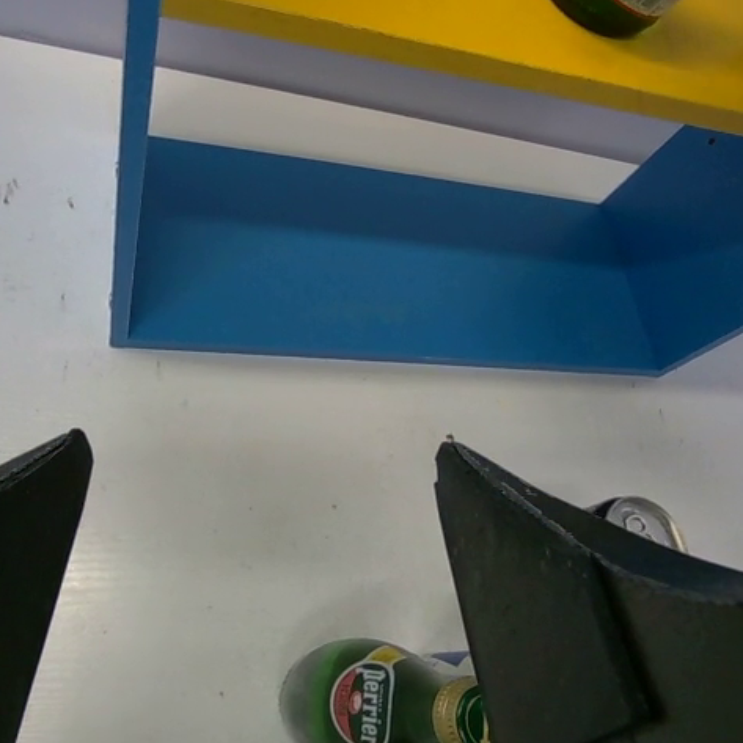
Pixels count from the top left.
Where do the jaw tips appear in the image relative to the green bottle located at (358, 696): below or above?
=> In the image, the jaw tips are above the green bottle located at (358, 696).
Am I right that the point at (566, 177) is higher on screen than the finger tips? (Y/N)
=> Y.
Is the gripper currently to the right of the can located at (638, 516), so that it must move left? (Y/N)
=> N
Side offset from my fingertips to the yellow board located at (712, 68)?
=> I'd say 210 mm right.
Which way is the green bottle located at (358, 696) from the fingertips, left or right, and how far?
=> That's 40 mm right.
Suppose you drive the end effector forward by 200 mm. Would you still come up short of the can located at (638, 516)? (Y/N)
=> N
